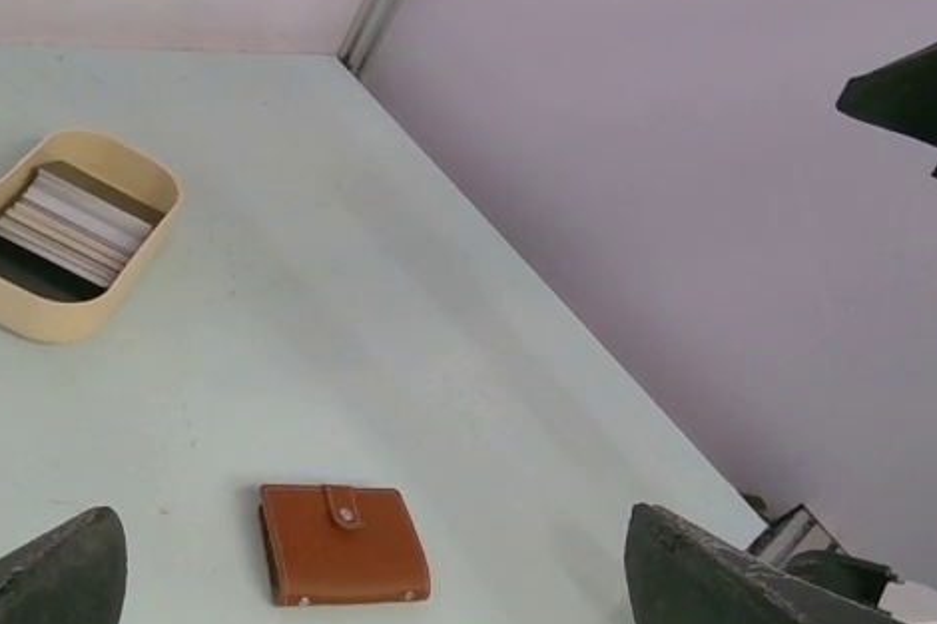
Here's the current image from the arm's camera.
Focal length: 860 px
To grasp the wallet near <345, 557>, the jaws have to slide left.
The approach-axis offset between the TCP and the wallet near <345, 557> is 18.9 centimeters.
